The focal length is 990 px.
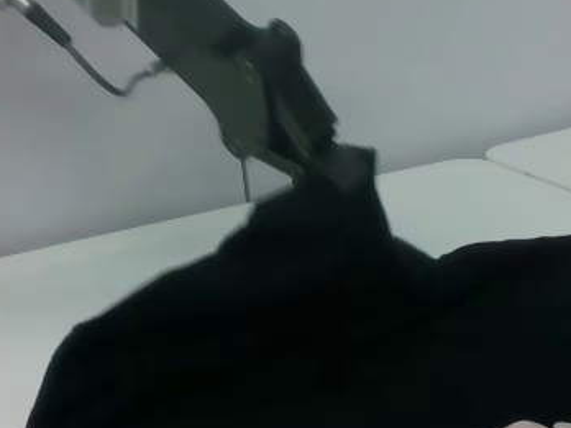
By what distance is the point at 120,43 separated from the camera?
743mm

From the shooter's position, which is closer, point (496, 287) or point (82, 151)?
point (496, 287)

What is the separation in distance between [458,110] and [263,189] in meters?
0.187

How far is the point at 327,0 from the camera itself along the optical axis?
78.9 cm

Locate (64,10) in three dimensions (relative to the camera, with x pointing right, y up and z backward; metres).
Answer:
(-0.159, 0.147, -0.721)

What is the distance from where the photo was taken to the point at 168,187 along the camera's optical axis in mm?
787

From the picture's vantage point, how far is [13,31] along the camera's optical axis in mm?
712

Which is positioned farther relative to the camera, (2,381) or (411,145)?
(411,145)

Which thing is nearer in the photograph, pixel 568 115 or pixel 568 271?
pixel 568 271

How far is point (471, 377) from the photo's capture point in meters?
0.468

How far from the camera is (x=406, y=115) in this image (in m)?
0.844

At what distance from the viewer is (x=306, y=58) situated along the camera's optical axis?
0.796 m

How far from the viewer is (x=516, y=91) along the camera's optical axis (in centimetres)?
87.6

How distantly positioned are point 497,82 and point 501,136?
4.9 cm

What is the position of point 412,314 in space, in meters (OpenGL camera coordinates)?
(0.069, -0.055, -0.540)

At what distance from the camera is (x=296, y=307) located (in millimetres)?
517

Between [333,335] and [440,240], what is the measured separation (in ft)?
0.544

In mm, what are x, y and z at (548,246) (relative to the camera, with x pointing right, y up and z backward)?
(163, -20, -617)

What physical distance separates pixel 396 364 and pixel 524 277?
0.123 meters

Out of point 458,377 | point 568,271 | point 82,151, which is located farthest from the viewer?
point 82,151

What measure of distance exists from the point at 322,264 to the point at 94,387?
0.131 meters

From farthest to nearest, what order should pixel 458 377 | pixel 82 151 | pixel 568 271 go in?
pixel 82 151, pixel 568 271, pixel 458 377

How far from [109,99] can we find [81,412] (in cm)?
33.8
